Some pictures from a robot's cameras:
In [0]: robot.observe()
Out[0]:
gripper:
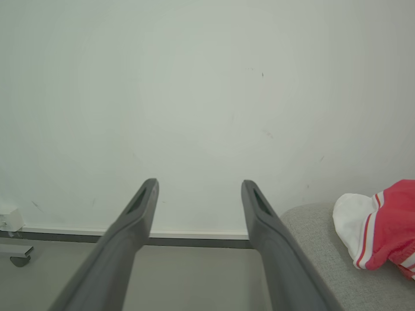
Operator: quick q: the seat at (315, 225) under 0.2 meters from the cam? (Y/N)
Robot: N.
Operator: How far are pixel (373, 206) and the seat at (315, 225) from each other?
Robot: Roughly 0.093 meters.
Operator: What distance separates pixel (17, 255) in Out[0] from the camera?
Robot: Roughly 0.688 meters.
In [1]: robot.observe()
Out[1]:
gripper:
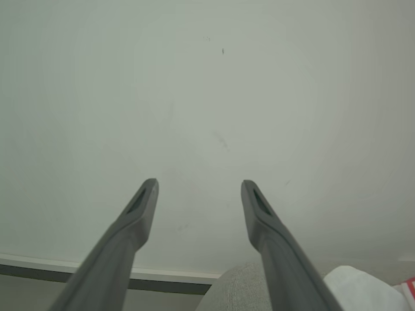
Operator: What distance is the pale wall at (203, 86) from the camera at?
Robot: Roughly 0.396 meters.
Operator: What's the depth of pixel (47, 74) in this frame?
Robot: Roughly 0.379 meters.
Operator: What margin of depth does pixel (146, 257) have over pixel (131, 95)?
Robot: Roughly 0.108 meters.
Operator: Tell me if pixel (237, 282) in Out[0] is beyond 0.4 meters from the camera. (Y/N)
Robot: Y.
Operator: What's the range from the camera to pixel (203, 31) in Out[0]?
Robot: Roughly 0.554 meters.
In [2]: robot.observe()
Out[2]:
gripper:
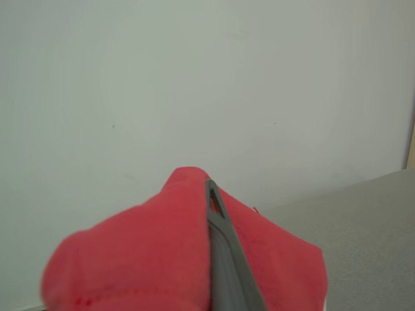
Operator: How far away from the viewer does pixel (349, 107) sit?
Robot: Roughly 0.854 meters.
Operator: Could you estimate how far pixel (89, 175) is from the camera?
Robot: Roughly 0.599 meters.
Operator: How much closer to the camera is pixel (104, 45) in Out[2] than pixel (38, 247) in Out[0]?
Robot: 0.263 meters.
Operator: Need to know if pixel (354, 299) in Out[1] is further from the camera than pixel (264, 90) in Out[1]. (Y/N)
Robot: N.
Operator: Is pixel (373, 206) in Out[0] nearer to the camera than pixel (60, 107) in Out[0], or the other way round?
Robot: Pixel (373, 206) in Out[0].
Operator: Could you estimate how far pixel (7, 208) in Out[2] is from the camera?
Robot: Roughly 0.542 meters.
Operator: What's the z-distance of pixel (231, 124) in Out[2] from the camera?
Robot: Roughly 0.711 meters.
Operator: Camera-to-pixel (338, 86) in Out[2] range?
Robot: Roughly 0.813 meters.
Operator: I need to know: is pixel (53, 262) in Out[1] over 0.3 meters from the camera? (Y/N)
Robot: Y.
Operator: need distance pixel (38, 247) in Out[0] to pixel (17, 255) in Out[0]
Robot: Roughly 0.134 meters.
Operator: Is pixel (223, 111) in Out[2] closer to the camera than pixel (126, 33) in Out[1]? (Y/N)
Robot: N.
